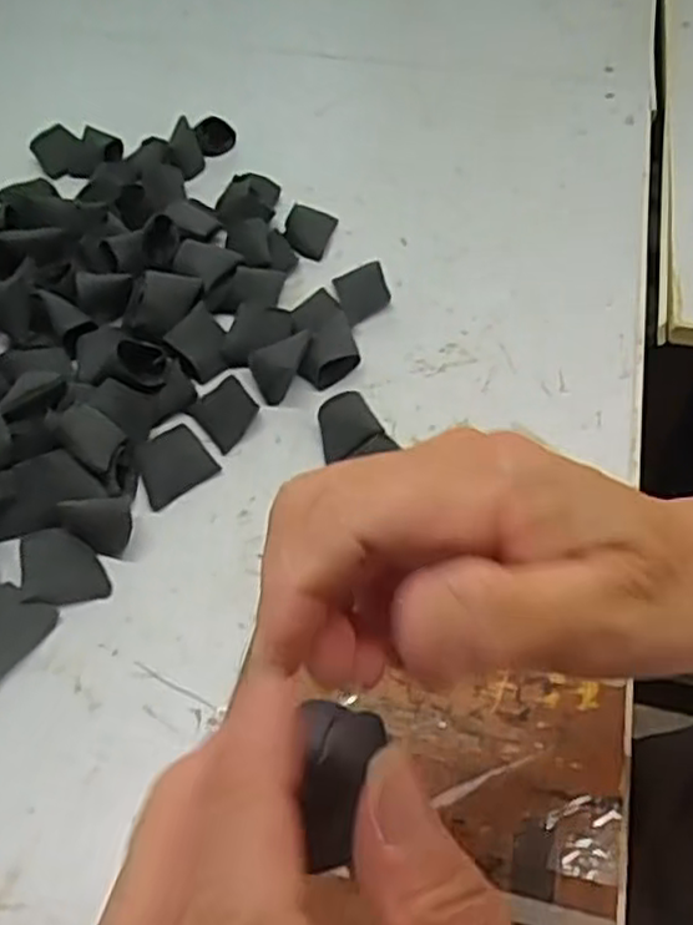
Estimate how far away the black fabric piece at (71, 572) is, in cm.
42.0
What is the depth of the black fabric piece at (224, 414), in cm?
50.0
